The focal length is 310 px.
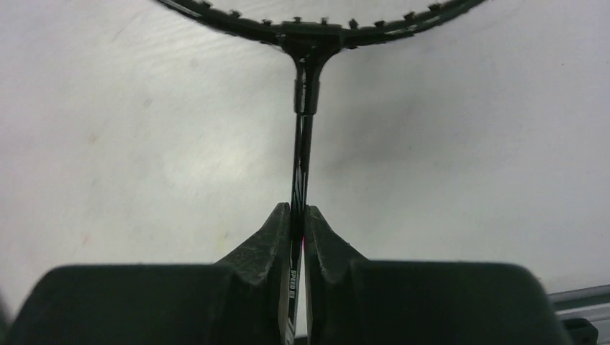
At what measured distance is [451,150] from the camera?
0.651ft

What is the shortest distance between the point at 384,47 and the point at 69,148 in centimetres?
20.1

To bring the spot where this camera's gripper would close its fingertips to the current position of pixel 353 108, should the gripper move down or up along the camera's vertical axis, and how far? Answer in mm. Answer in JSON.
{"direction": "up", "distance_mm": 57}

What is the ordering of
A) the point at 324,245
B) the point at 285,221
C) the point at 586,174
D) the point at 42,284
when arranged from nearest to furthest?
the point at 42,284
the point at 324,245
the point at 285,221
the point at 586,174

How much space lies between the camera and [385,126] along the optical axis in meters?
0.192

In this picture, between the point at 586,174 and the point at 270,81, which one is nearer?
the point at 270,81

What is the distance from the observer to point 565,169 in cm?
20.4

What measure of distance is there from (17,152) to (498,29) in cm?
29.8

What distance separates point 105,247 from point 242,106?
144 millimetres

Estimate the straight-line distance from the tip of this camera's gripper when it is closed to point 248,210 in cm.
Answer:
7.2

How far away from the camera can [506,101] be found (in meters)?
0.188

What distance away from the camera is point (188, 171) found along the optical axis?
201mm

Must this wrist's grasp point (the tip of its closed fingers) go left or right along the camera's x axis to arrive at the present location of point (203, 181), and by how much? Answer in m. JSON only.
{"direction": "left", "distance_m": 0.061}

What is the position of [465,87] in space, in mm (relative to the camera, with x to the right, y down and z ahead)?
(97, -50, 184)

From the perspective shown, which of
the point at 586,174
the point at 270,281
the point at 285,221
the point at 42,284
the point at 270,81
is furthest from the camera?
the point at 586,174

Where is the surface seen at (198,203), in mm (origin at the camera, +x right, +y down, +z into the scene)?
(-70, 21, 209)

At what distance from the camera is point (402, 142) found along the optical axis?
196mm

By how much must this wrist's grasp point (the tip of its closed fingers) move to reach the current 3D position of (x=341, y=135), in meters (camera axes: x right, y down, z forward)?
(0.027, -0.041, 0.045)

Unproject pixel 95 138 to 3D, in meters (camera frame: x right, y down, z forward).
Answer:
(-0.129, -0.021, 0.192)

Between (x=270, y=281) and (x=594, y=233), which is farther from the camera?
(x=594, y=233)

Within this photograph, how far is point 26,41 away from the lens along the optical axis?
0.562ft

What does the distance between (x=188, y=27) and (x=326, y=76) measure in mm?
81

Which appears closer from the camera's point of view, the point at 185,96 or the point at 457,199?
the point at 185,96

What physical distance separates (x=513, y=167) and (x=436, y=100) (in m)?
0.072

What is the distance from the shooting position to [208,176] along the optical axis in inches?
7.97

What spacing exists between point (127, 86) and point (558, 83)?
0.836ft

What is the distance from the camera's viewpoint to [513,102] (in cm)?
18.8
